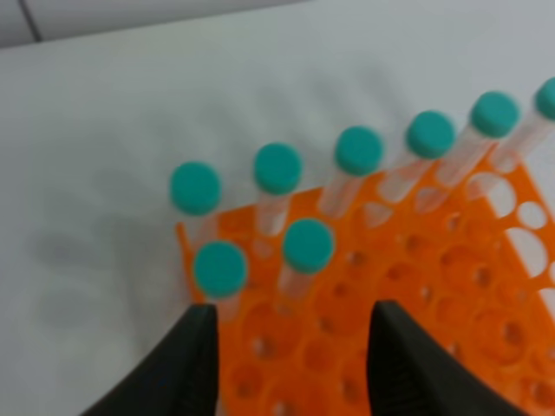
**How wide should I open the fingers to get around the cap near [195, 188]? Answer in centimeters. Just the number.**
1.9

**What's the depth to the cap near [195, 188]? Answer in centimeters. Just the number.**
20.4

